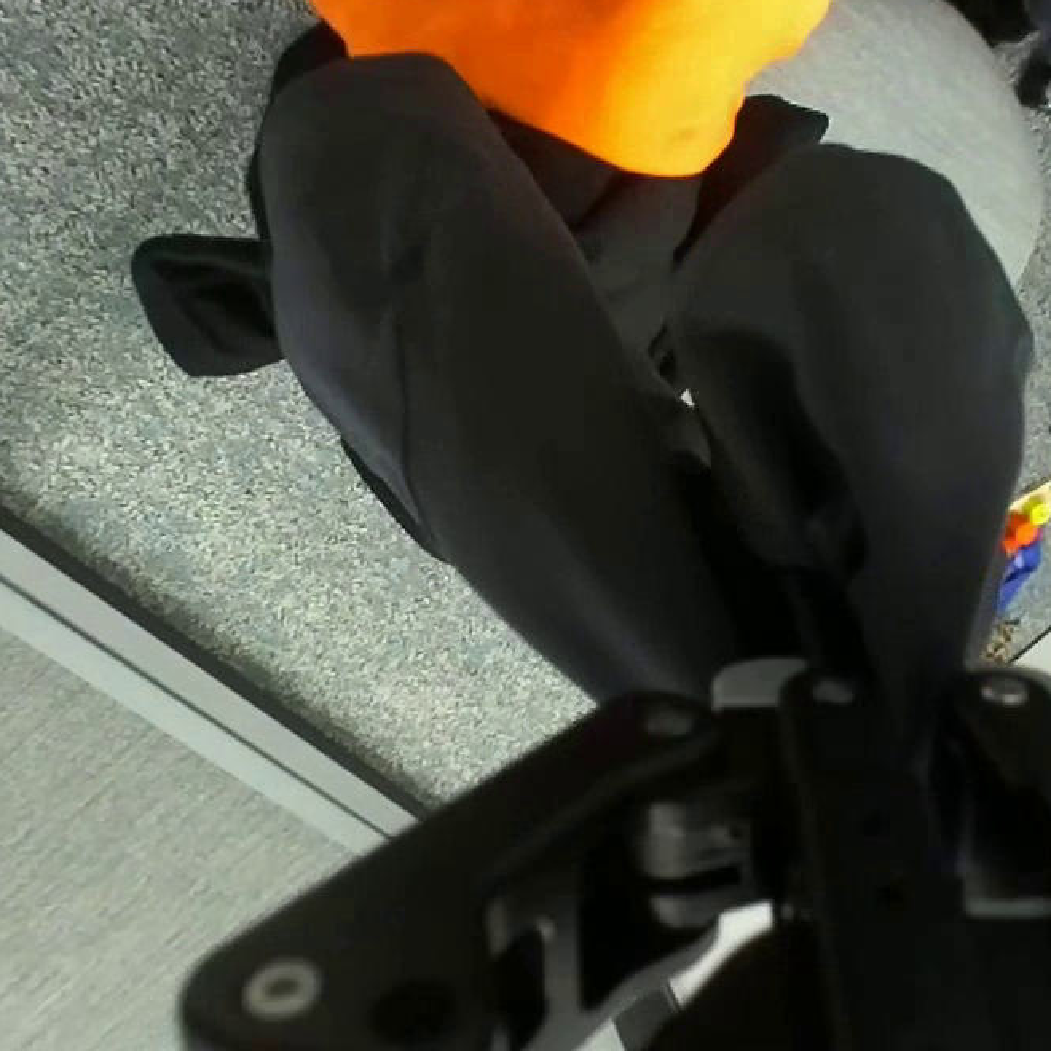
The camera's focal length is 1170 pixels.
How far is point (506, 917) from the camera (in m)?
0.096
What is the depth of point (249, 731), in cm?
141.6
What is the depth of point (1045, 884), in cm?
10.4
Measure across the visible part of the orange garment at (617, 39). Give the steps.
True size ~ 20.6 cm
Edges: (345, 39), (803, 39)
Size in the image = 803 - 345 = 458 px
